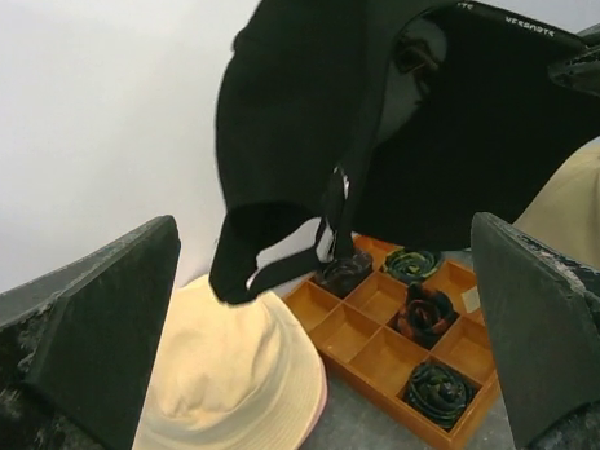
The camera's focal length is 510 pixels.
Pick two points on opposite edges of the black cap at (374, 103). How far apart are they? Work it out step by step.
True span ≈ 18.0 cm
Endpoints: (217, 142), (578, 53)
Apparent span = √((578 - 217)² + (142 - 53)²) = 372 px
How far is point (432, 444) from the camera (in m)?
0.63
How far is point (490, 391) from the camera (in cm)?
64.7
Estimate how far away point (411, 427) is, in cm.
64.6
